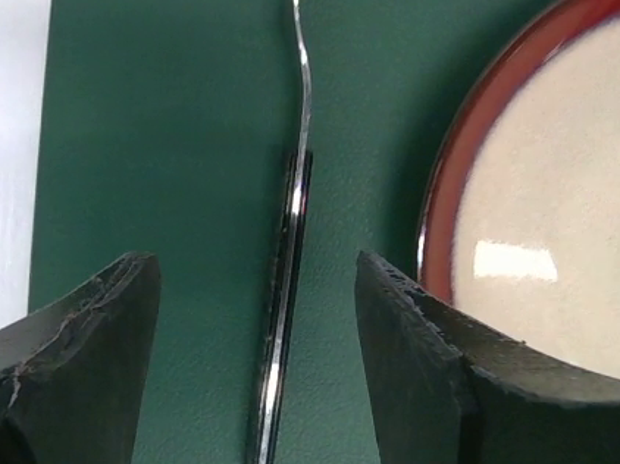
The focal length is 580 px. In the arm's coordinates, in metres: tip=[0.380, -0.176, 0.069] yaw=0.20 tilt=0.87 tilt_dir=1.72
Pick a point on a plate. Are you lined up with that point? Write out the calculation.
Plate: at (570, 234)
Spot straight below the gripper: (247, 248)
Offset right in the picture ~ 0.106 m
Offset up in the picture ~ 0.006 m
Picture right, in the arm's axes = (cos(yaw), sin(yaw)) = (cos(0.20), sin(0.20)) = (0.980, 0.199)
Picture up, in the arm's axes = (-sin(yaw), cos(yaw)) = (-0.199, 0.980)
Move = offset right * picture right + offset up * picture up = 0.106 * (0.980, 0.199) + 0.006 * (-0.199, 0.980) = (0.103, 0.027) m
Goal = tip + move = (0.380, -0.176) + (0.103, 0.027) = (0.483, -0.149) m
Length of the move = sqrt(0.103**2 + 0.027**2) = 0.106 m
Lined up (within 0.02 m)? 0.106 >= 0.02, so no
